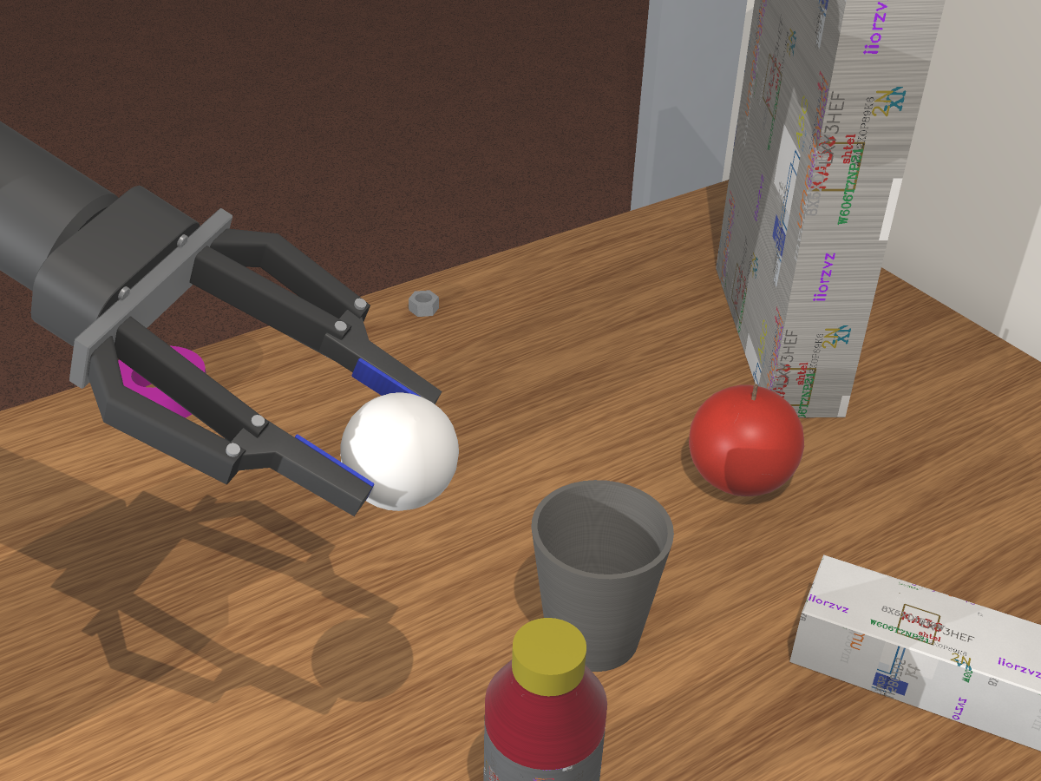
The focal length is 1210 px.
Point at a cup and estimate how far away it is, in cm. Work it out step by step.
Position in the image: (601, 545)
Endpoints: (535, 553), (655, 593)
Apparent size = sqrt((655 - 535)^2 + (593 - 553)^2) = 126 px
Real size ≈ 6.2 cm
Depth = focal length * real size / apparent size = 1210 * 6.2 / 126 = 59.5 cm
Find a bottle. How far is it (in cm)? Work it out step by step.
Position in the image: (545, 709)
Endpoints: (485, 699), (606, 699)
Apparent size = 606 - 485 = 121 px
Real size ≈ 5.1 cm
Depth = focal length * real size / apparent size = 1210 * 5.1 / 121 = 51.0 cm
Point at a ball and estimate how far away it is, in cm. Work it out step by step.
Position in the image: (401, 449)
Endpoints: (369, 401), (433, 499)
Apparent size = sqrt((433 - 369)^2 + (499 - 401)^2) = 117 px
Real size ≈ 4.2 cm
Depth = focal length * real size / apparent size = 1210 * 4.2 / 117 = 43.4 cm
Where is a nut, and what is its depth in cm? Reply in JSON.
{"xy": [423, 303], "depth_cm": 88.0}
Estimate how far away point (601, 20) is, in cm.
361.0
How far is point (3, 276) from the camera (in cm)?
239.5
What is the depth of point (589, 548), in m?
0.643
